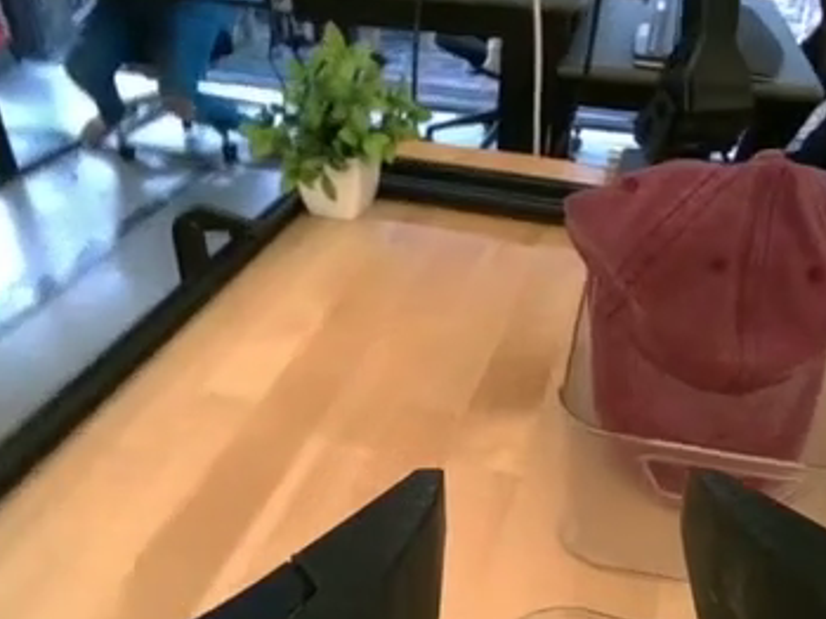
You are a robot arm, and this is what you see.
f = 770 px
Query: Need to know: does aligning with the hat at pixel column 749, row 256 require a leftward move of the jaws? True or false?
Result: False.
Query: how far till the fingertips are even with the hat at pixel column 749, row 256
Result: 31 cm.
